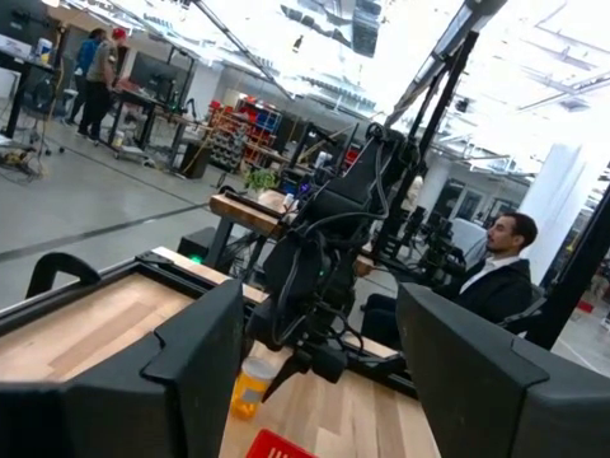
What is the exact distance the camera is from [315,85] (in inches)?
199.79

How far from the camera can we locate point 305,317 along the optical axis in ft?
1.506

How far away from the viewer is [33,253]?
8.339 feet

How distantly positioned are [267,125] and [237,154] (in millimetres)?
533

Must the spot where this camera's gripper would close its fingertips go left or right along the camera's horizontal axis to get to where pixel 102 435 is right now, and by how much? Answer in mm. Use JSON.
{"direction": "left", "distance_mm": 25}

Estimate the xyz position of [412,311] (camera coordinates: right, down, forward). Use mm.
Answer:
(25, 19, 98)

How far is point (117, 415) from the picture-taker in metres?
0.042

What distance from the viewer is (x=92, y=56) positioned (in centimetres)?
482.8

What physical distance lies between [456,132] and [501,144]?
19.74 inches

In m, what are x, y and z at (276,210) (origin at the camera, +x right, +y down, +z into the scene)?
(-0.138, -0.087, 1.954)

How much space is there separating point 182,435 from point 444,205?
5220 mm

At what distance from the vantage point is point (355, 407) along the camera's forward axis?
651mm

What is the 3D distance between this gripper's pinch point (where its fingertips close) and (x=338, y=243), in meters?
0.373

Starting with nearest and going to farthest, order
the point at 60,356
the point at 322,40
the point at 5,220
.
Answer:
the point at 60,356, the point at 5,220, the point at 322,40

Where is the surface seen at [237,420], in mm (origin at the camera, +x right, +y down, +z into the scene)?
(-87, 242, 514)

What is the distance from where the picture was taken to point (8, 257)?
2375mm

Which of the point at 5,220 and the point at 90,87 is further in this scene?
the point at 90,87

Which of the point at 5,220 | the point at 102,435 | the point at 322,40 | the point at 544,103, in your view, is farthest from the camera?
the point at 322,40

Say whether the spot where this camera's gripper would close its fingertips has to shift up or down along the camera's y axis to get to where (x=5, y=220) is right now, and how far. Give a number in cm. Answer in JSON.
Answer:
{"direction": "up", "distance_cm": 7.9}

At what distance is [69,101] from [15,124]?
1.053m

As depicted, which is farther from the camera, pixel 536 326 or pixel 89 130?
pixel 89 130

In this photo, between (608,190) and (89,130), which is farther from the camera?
(89,130)

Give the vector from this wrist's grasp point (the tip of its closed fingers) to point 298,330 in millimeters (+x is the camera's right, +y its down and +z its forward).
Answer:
(-14, 94, 352)

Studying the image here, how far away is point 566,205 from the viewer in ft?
13.449

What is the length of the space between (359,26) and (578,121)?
2560mm

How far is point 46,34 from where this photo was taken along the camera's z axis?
4.107 metres

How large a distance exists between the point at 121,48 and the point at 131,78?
1.153 ft
